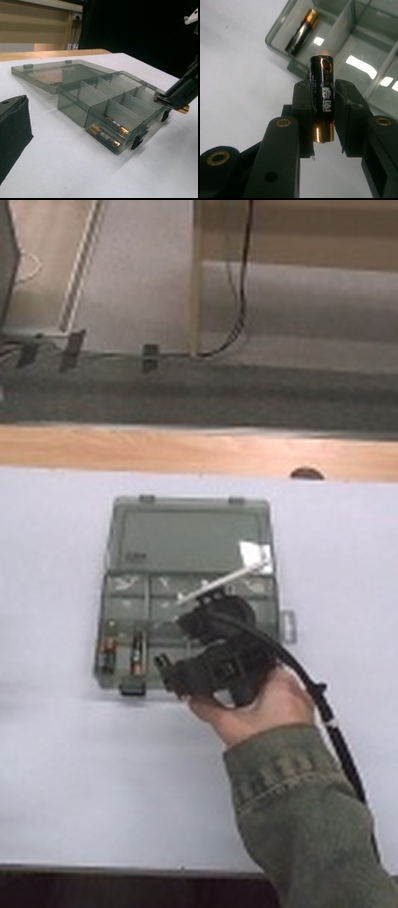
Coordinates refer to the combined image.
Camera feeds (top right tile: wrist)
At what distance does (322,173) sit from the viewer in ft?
0.550

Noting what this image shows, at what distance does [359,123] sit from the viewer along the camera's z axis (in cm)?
7.6

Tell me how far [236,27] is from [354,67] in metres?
0.154

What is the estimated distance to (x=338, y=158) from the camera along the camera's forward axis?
164mm

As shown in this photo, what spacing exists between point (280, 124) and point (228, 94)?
0.533 feet

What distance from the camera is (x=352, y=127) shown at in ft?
0.253

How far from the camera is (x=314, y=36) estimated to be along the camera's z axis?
18.5cm

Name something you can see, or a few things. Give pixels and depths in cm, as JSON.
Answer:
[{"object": "battery", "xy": [322, 99], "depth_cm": 9.5}]

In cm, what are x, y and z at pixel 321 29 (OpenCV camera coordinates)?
(2.4, -7.1, 18.3)

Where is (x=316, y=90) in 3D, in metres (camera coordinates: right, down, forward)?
(0.009, -0.005, 0.094)

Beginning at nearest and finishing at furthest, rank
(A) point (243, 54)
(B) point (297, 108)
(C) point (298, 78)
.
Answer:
(B) point (297, 108), (C) point (298, 78), (A) point (243, 54)

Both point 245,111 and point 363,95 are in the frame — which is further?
point 245,111

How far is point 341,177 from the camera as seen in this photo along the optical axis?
0.529 feet

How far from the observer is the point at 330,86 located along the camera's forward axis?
9.5 cm

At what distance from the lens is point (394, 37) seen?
0.149m

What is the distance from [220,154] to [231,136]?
6.13 inches

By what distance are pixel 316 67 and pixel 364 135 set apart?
0.041 m
